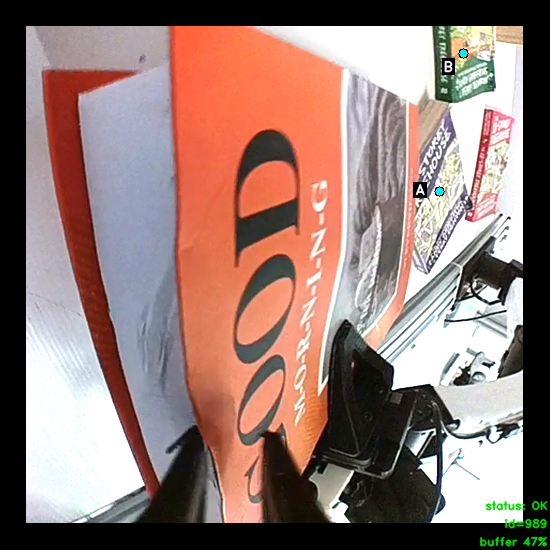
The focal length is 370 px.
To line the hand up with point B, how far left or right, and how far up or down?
25.7 cm to the right, 16.7 cm up
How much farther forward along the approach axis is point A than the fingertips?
31.7 cm
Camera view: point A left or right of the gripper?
right
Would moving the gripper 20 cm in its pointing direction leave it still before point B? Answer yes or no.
yes
